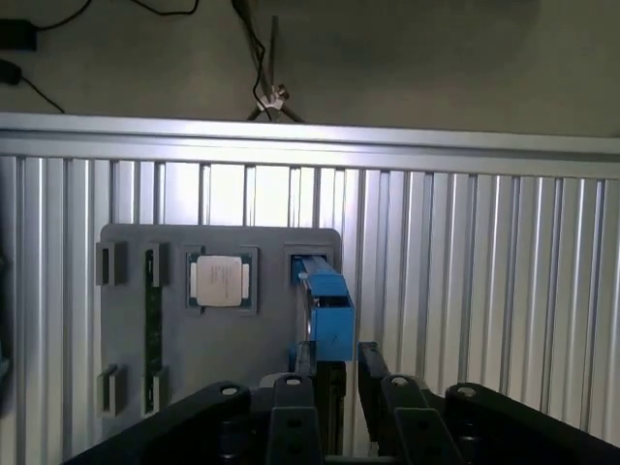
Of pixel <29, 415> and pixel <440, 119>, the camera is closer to pixel <29, 415>.
